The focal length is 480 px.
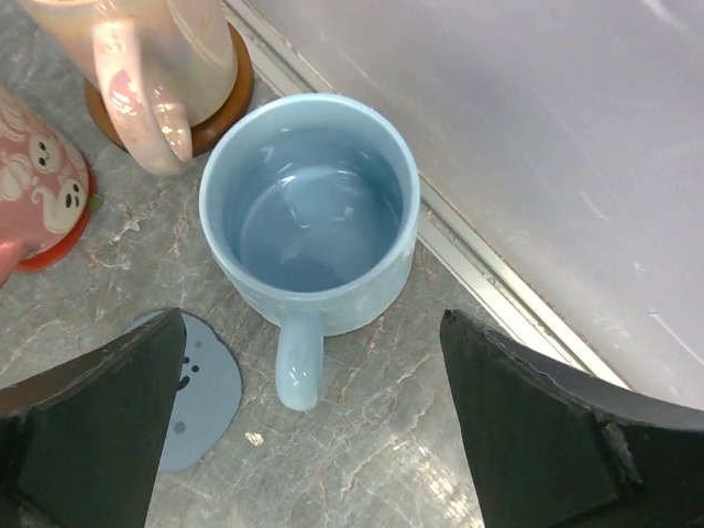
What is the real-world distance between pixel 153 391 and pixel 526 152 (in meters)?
0.197

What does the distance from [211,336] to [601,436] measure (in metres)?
0.238

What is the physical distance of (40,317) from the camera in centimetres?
27.5

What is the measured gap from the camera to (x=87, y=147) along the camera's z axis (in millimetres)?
298

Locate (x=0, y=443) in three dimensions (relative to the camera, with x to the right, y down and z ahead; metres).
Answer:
(-0.046, 0.023, 0.058)

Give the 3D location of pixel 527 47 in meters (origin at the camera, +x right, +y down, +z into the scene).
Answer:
(0.065, -0.081, 0.182)

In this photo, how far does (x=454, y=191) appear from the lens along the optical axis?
322 mm

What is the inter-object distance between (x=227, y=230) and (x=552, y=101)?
0.146 meters

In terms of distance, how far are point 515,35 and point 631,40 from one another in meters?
0.046

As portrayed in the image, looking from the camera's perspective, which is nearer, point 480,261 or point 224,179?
point 224,179

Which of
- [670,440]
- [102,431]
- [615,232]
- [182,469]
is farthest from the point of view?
[182,469]

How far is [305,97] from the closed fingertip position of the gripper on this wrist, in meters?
0.103

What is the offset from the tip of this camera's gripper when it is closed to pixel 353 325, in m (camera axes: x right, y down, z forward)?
(0.013, 0.014, 0.095)

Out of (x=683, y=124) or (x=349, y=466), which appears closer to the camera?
(x=683, y=124)

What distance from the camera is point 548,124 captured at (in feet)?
0.678

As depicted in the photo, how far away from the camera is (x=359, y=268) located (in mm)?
275

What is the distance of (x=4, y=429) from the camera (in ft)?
0.194

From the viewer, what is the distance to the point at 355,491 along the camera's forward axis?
0.854 feet

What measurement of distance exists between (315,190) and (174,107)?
0.089m

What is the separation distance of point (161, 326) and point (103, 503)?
0.045 metres

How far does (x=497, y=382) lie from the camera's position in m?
0.102

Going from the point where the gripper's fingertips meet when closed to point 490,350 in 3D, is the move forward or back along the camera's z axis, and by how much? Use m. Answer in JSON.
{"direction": "back", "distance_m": 0.041}

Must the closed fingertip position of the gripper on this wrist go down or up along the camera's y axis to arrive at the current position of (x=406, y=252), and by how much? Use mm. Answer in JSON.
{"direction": "up", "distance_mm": 22}

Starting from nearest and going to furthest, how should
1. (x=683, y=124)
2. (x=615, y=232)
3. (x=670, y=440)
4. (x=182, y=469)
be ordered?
(x=670, y=440), (x=683, y=124), (x=615, y=232), (x=182, y=469)

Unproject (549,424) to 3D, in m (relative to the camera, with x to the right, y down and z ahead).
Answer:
(0.032, 0.026, 0.080)

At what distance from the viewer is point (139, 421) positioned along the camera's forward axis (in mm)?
104

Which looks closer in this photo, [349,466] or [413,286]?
[349,466]
